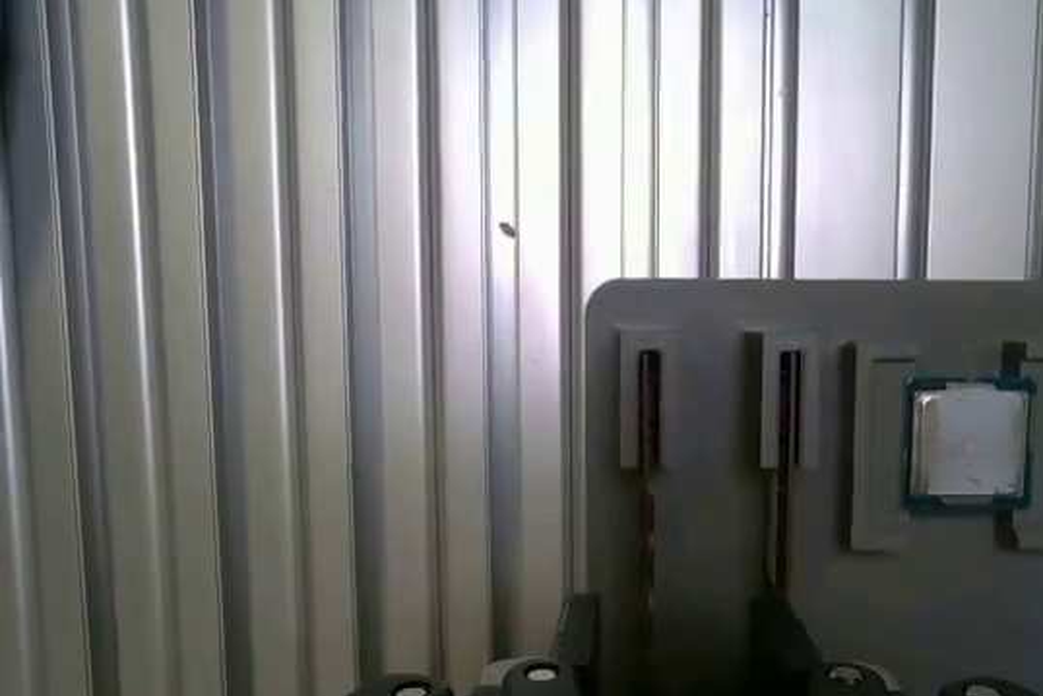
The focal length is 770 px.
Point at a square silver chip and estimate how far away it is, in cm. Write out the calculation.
Location: (972, 425)
Edges: (969, 382), (969, 503)
Span in the image = 503 - 382 = 121 px
Real span ~ 3.3 cm
Depth = focal length * real span / span in the image = 770 * 3.3 / 121 = 21.0 cm
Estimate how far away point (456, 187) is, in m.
0.216
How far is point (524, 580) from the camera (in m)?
0.228
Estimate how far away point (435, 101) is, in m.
0.214
